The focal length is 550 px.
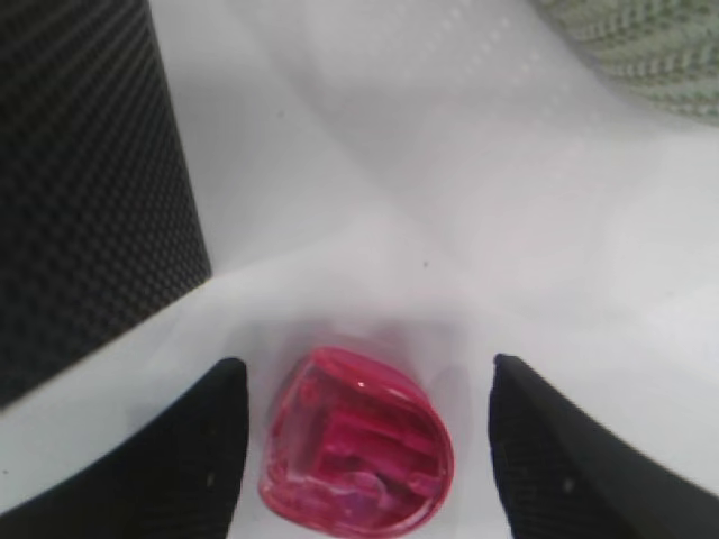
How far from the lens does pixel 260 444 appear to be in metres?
0.133

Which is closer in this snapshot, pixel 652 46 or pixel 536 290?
pixel 652 46

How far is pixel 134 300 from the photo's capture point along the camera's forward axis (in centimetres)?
7.8

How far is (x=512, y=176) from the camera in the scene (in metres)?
0.133

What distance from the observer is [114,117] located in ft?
0.277

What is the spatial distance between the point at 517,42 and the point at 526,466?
0.307 ft

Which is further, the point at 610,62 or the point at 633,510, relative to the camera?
the point at 610,62

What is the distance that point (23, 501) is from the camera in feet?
0.422

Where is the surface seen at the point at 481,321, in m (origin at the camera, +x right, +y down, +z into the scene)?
(0.030, 0.017, 0.136)

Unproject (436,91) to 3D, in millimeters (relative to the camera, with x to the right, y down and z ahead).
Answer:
(18, -38, 130)

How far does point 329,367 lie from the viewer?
0.119m

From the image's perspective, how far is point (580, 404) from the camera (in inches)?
5.51

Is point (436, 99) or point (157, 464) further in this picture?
point (436, 99)

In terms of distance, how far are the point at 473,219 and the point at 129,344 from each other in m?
0.086

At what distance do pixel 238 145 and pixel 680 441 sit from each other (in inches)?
5.25

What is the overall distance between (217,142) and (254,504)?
3.40 inches

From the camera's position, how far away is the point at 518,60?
0.430ft
